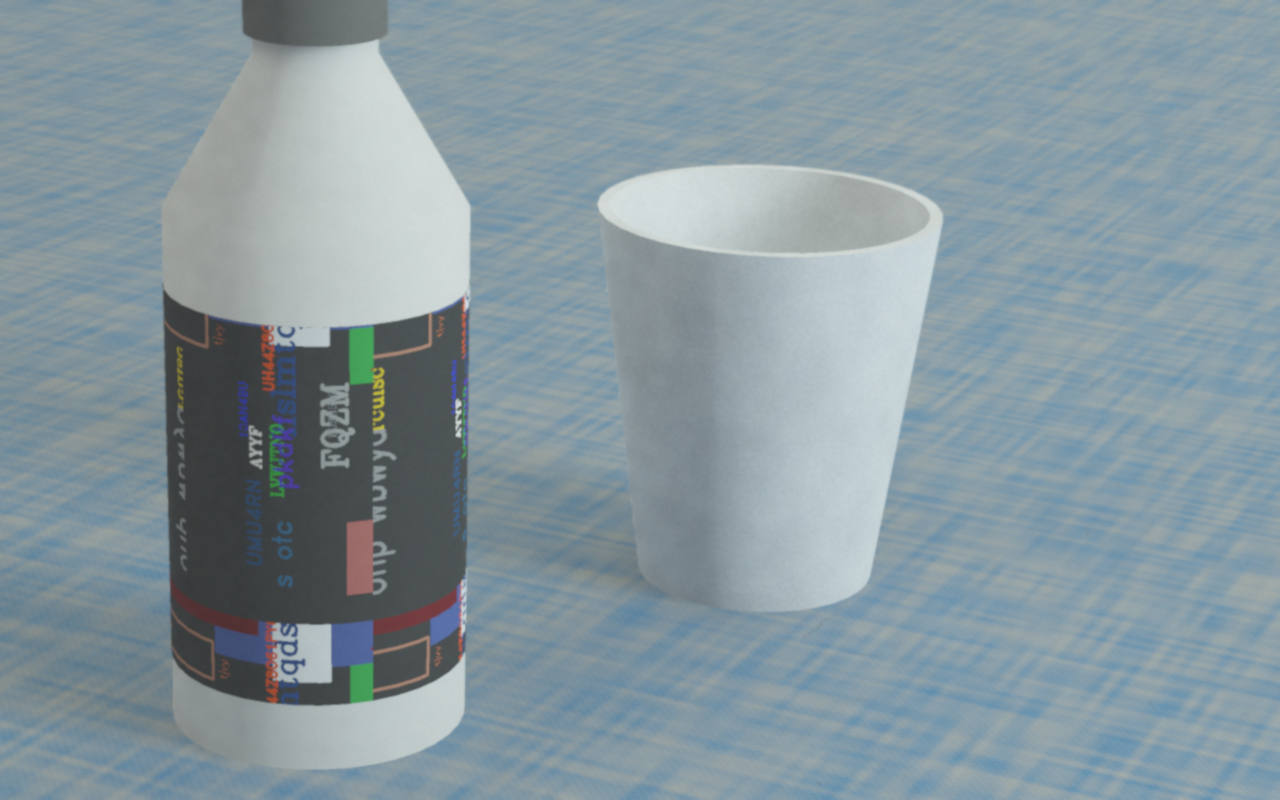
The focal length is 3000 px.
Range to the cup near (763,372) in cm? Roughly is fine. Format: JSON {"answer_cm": 70}
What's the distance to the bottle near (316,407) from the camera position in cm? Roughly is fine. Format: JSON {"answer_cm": 61}
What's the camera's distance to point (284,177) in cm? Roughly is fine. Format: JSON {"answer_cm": 61}
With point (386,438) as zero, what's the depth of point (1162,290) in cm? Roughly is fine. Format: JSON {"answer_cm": 38}
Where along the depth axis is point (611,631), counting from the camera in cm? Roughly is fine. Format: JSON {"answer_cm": 71}
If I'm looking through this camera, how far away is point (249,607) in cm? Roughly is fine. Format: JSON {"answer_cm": 63}
